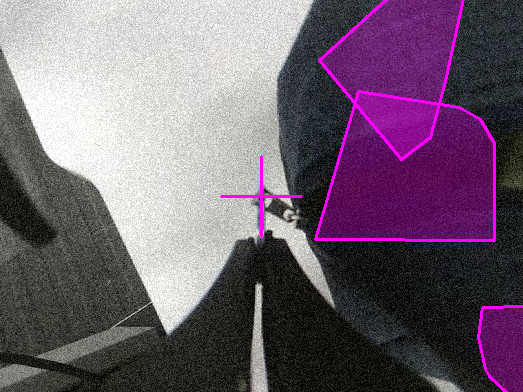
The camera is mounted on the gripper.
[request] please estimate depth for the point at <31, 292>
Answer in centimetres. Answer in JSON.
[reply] {"answer_cm": 120.2}
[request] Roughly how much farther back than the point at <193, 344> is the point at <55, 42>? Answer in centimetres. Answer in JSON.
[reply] {"answer_cm": 32.9}
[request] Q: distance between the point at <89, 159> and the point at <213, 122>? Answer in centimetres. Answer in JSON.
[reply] {"answer_cm": 10.5}
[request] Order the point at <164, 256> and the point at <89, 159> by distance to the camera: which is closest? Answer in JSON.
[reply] {"answer": "point at <164, 256>"}
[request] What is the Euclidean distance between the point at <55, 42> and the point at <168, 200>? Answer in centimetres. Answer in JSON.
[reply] {"answer_cm": 22.4}
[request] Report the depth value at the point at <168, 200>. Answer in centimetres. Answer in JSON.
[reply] {"answer_cm": 29.8}
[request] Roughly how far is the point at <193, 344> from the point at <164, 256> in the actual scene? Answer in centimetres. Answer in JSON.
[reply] {"answer_cm": 22.0}
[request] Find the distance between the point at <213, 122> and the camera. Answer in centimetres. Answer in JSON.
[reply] {"answer_cm": 32.0}
